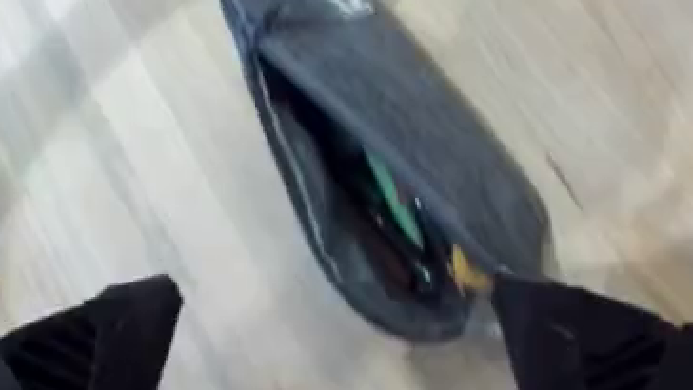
Along the camera's viewing axis, the surface at [634, 117] is 0.356 metres out.
From where the picture was taken, the bag seen at [423, 118] is about 0.331 metres away.
Of the pair the surface at [673, 124] and the surface at [242, 99], the one farther out is the surface at [242, 99].
The distance between the camera and the surface at [678, 301] comes out to 0.343 metres.
